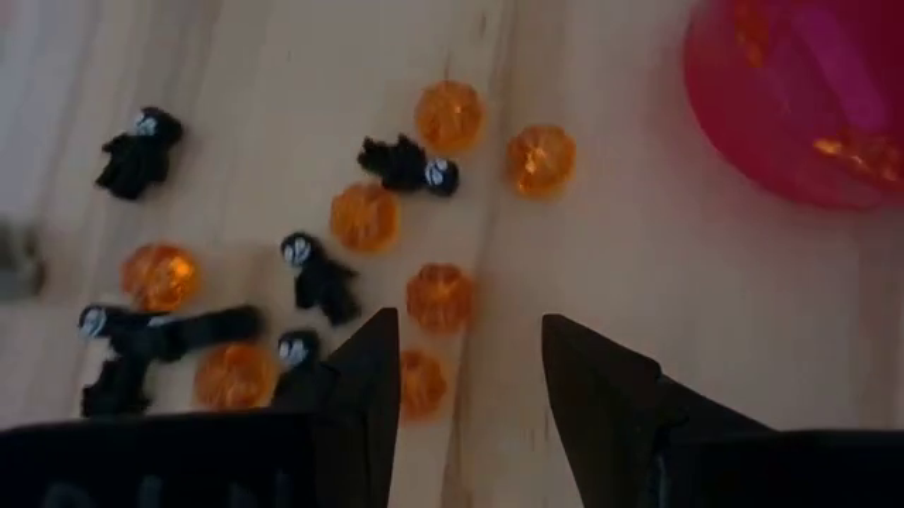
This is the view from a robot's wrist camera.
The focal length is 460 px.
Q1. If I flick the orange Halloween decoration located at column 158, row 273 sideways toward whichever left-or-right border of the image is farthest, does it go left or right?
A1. right

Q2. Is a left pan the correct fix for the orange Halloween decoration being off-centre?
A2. yes

